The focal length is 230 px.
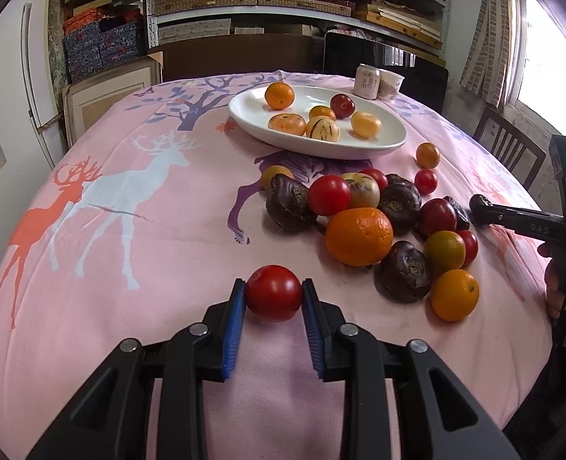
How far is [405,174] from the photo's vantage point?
256 millimetres

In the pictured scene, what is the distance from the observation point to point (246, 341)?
117 mm

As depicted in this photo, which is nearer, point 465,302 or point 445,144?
point 465,302

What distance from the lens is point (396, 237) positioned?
18.0 cm

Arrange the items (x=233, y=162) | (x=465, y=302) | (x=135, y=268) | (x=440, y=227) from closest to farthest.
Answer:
1. (x=465, y=302)
2. (x=135, y=268)
3. (x=440, y=227)
4. (x=233, y=162)

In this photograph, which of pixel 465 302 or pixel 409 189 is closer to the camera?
pixel 465 302

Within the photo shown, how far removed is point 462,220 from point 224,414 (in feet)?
0.784

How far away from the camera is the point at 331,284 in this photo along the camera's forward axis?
0.488 ft

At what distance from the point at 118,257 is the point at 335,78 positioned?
75.5 cm

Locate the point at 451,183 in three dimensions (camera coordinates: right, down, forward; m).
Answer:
(0.236, -0.063, 0.258)

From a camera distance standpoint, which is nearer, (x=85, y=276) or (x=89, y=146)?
(x=85, y=276)

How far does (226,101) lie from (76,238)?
35.7cm

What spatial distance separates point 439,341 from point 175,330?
0.548 feet

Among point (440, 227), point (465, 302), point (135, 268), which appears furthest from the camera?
point (440, 227)

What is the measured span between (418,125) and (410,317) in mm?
437

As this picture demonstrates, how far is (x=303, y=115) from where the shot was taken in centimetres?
33.8

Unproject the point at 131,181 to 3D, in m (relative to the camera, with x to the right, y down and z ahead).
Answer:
(-0.157, -0.050, 0.201)

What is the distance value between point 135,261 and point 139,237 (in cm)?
2.3

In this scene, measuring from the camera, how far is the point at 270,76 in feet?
1.768

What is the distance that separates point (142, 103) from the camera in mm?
394

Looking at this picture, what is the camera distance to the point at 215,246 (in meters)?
0.161

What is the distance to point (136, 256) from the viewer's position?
143mm

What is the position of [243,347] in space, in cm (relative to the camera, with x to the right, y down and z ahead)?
(-2.1, 6.4, 11.4)
